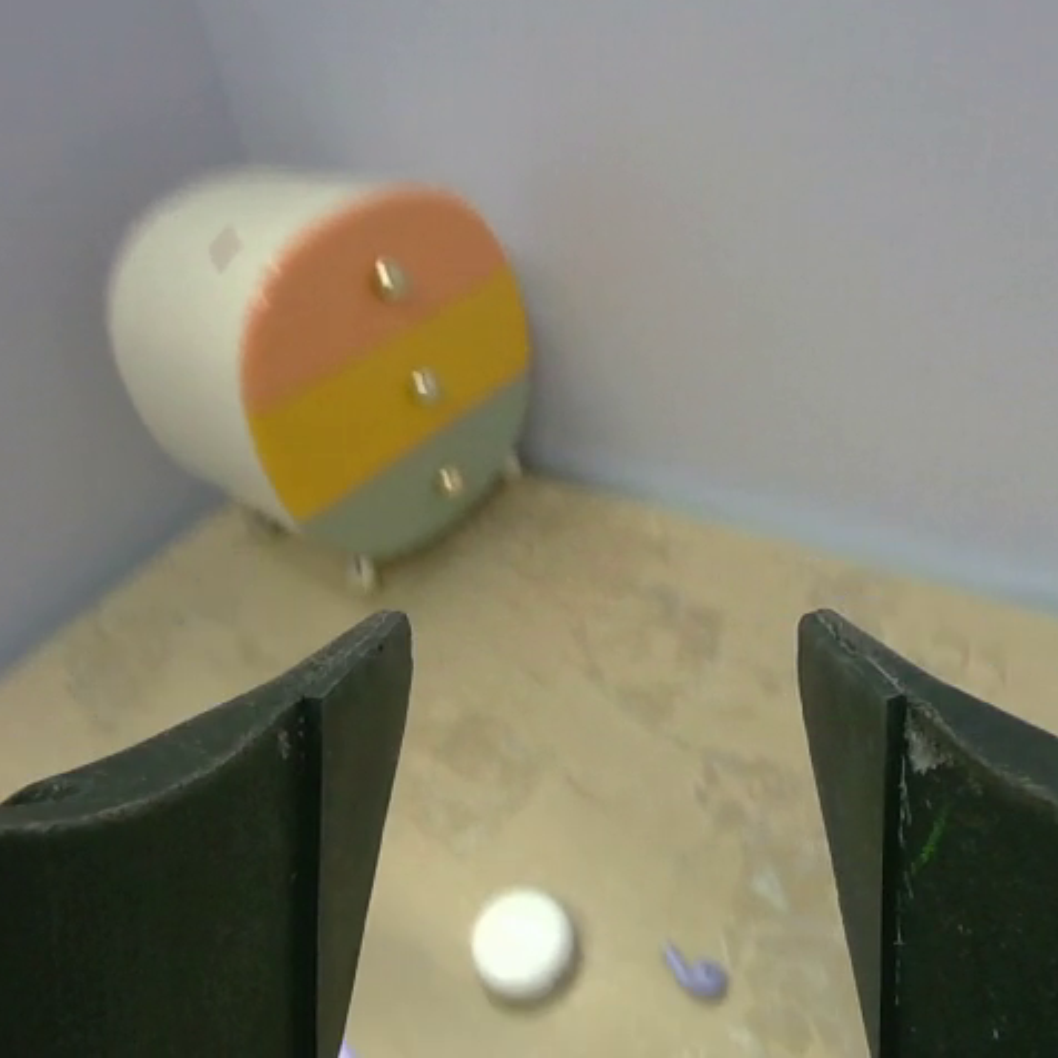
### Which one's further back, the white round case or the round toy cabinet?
the round toy cabinet

